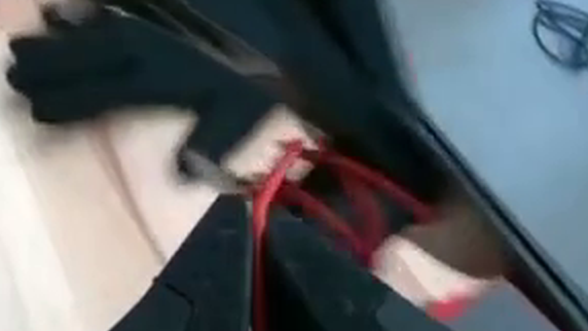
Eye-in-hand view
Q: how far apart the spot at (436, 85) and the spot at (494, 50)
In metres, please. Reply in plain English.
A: A string stretched from the spot at (436, 85) to the spot at (494, 50) would measure 0.38 meters.
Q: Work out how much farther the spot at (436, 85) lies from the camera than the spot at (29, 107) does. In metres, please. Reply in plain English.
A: The extra depth of the spot at (436, 85) over the spot at (29, 107) is 1.64 meters.
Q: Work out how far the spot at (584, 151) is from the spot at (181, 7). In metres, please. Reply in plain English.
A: Between the spot at (584, 151) and the spot at (181, 7), the distance is 2.11 meters.
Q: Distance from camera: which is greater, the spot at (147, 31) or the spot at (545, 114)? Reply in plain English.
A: Of the pair the spot at (147, 31) and the spot at (545, 114), the one farther out is the spot at (545, 114).
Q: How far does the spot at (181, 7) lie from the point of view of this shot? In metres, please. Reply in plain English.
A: The depth of the spot at (181, 7) is 0.11 meters.
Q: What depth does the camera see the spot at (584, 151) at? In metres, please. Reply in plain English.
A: Relative to the camera, the spot at (584, 151) sits at a depth of 2.05 meters.
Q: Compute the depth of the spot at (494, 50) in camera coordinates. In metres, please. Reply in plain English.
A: The estimated depth of the spot at (494, 50) from the camera is 2.23 meters.
